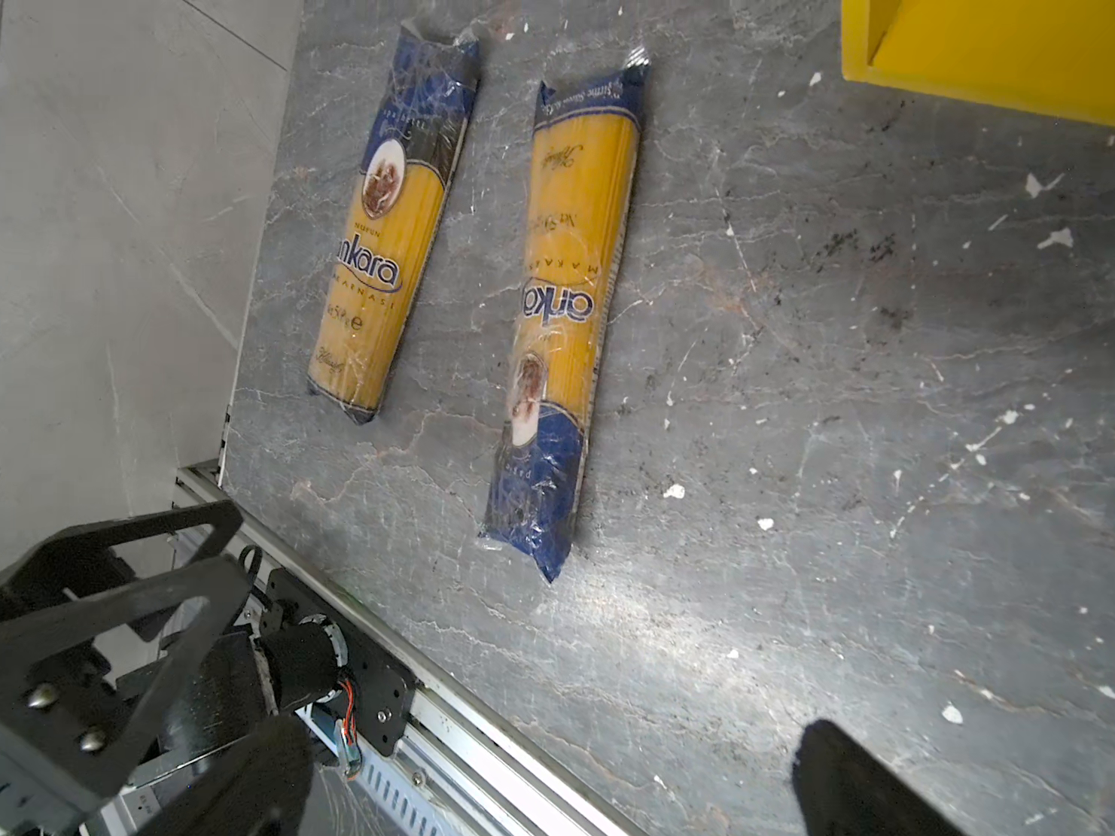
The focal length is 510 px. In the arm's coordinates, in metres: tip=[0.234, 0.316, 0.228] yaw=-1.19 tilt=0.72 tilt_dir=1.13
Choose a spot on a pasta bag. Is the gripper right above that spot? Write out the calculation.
Pasta bag: pixel (591, 117)
Spot straight below the gripper: (749, 561)
Error right in the picture ≈ -0.076 m
Error up in the picture ≈ 0.238 m
Picture right, in the arm's axes = (cos(yaw), sin(yaw)) = (cos(-1.19), sin(-1.19)) = (0.372, -0.928)
Picture up, in the arm's axes = (-sin(yaw), cos(yaw)) = (0.928, 0.372)
Move = error right · picture right + error up · picture up = -0.076 · (0.372, -0.928) + 0.238 · (0.928, 0.372) = (0.193, 0.159) m
Goal = tip + move = (0.234, 0.316) + (0.193, 0.159) = (0.427, 0.475) m
Length of the move = √(0.193² + 0.159²) = 0.250 m
Lined up (within 0.02 m)? 0.250 ≥ 0.02, so no
